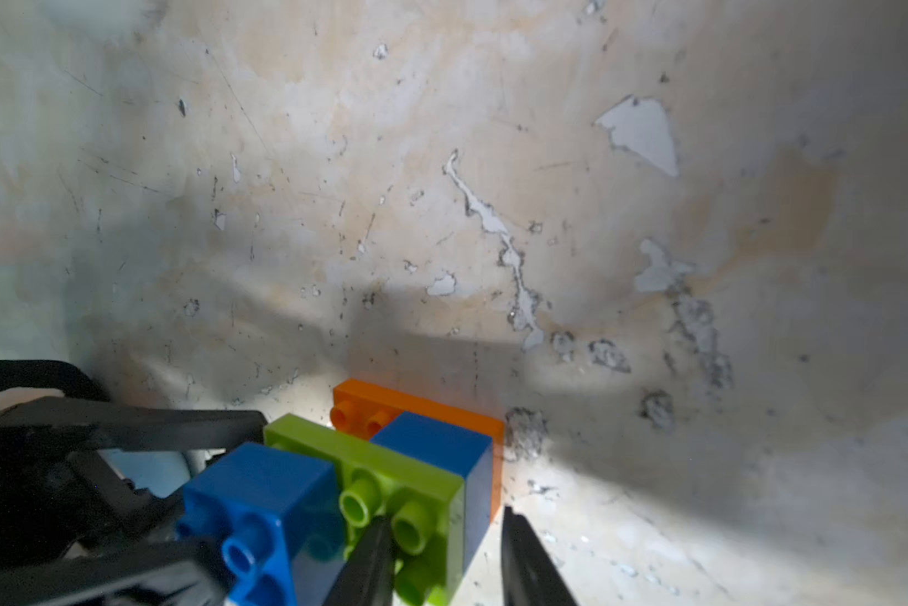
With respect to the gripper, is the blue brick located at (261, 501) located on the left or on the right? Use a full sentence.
To grasp the blue brick located at (261, 501), the jaws have to slide left.
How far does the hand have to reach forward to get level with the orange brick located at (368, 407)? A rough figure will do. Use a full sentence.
Ignoring sideways offset, the orange brick located at (368, 407) is ahead of the fingertips along the approach axis by 4 cm.
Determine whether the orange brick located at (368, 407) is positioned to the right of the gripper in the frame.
No.
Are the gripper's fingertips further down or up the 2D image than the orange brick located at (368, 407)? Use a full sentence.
In the 2D image, the gripper's fingertips appear further down.
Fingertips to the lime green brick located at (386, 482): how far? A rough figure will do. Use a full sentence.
The lime green brick located at (386, 482) lies roughly 2 cm from the fingertips.
